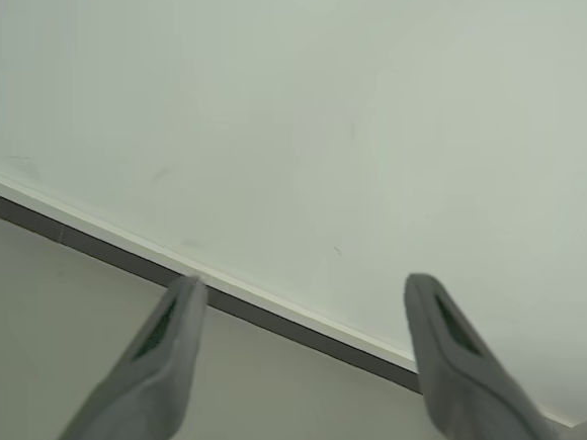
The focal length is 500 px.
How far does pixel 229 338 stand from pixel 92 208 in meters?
0.285

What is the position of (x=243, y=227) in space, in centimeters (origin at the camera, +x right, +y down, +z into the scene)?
(-7.3, 1.0, 72.5)

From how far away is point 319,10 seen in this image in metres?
0.569

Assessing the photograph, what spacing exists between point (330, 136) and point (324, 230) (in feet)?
0.467

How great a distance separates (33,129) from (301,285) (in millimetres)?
441

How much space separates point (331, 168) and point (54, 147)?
0.384 meters

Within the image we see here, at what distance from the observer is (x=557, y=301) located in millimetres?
743

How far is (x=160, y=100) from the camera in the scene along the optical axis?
64.0cm

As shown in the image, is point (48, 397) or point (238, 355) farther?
point (238, 355)

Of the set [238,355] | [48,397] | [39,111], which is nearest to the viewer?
[48,397]

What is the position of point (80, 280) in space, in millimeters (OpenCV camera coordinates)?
(-317, 90, 730)

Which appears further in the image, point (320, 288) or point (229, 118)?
point (320, 288)

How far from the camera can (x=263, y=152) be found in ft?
2.171

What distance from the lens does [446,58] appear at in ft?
1.909

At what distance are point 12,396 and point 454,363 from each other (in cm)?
61.8

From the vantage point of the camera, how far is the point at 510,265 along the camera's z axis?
717 millimetres

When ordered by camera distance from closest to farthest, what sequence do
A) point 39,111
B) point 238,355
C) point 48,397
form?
1. point 48,397
2. point 39,111
3. point 238,355

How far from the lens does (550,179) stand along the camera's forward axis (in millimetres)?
644

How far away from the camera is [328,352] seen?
83.3cm

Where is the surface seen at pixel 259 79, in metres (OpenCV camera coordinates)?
(-0.041, -0.172, 0.615)

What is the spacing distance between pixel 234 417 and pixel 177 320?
2.067 feet

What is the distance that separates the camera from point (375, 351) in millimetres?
812

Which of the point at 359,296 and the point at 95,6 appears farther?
the point at 359,296
